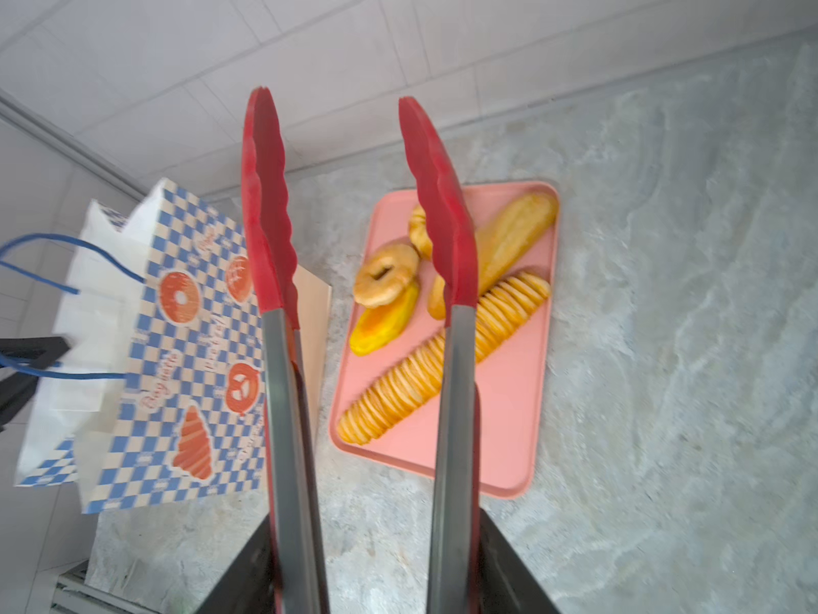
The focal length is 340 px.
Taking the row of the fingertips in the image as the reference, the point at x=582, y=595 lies below it.
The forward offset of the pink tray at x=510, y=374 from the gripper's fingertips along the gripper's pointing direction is 29.3 centimetres.
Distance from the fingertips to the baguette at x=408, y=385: 34.5 centimetres.
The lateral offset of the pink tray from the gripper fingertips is 16.1 centimetres right.
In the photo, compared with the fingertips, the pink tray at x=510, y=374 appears higher.
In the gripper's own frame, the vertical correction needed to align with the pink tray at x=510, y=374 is 15.1 centimetres down.
